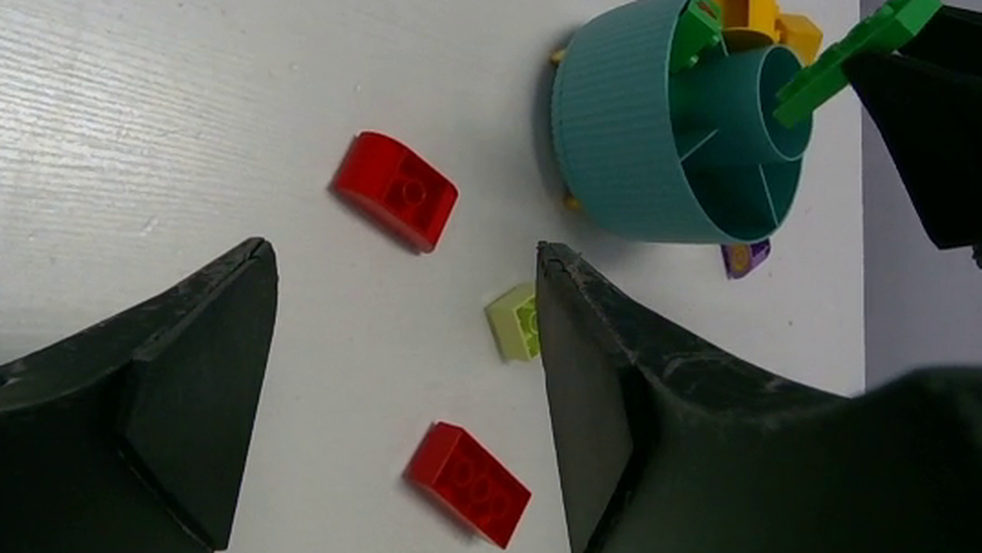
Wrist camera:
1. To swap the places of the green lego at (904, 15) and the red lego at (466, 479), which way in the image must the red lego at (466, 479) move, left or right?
Right.
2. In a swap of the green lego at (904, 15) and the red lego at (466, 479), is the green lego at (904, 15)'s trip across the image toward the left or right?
Left.
